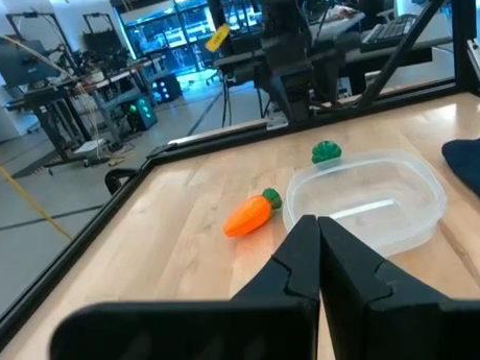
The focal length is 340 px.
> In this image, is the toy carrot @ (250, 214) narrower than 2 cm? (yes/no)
No
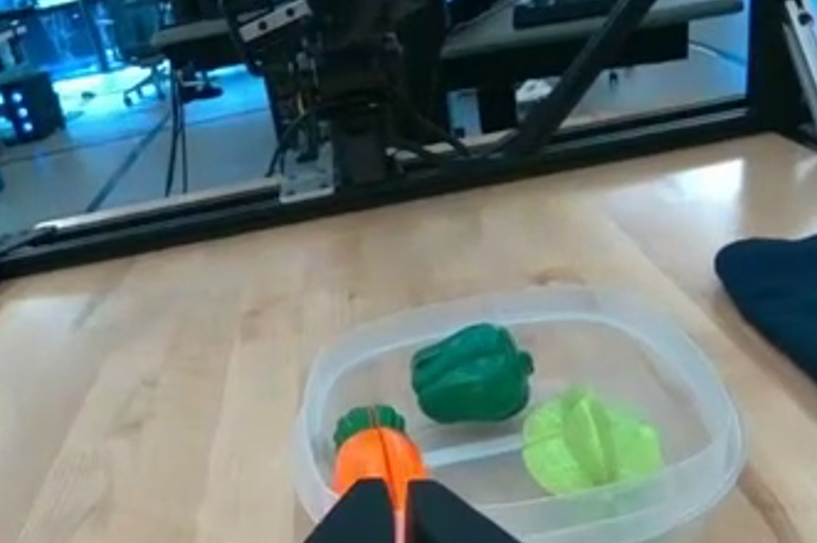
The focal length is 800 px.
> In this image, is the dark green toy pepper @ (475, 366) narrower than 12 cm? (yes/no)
Yes
